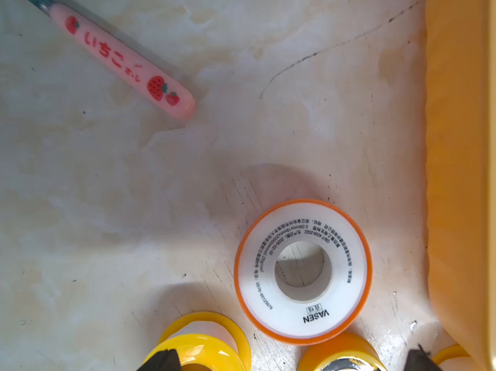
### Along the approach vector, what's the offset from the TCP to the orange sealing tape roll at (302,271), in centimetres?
6.9 centimetres.

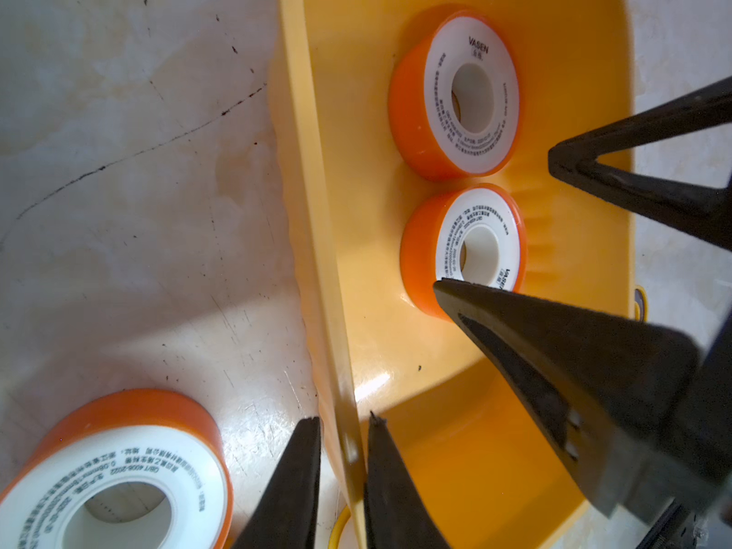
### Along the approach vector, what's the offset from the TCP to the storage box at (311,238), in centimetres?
0.8 centimetres.

